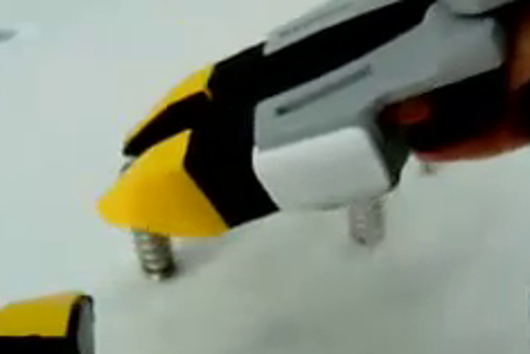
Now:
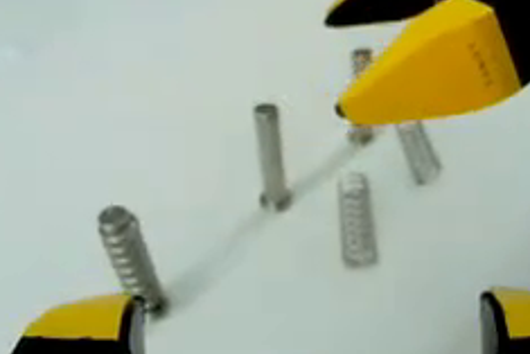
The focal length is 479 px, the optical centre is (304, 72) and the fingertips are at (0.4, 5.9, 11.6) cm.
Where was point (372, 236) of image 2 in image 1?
[380, 217]
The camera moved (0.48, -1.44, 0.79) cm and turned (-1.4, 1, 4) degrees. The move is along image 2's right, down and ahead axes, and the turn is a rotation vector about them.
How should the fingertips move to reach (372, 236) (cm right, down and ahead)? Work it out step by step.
Same point in image 1: (380, 217)
Lens distortion: too large to triangulate
Depth by eye ≈ 21.4 cm
Right of the camera ≈ 3.2 cm
Down from the camera ≈ 7.7 cm
Offset = (right, down, depth) - fingertips = (3.2, 7.7, 21.4) - (0.4, 5.9, 11.6) = (2.8, 1.8, 9.8) cm
Would closing now pinch that exact spot? no
